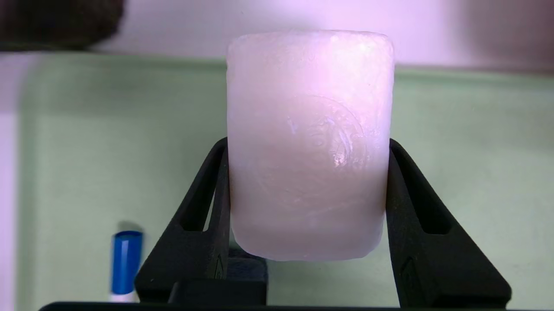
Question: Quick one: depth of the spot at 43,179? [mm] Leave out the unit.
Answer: 204

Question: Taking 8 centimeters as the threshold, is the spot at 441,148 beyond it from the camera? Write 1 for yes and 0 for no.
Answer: 1

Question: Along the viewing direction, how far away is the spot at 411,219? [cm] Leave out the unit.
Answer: 8.4

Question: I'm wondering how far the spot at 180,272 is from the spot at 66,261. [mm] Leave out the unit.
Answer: 194

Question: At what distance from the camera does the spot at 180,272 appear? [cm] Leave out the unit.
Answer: 6.9

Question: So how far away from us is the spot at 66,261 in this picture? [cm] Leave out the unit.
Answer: 20.3

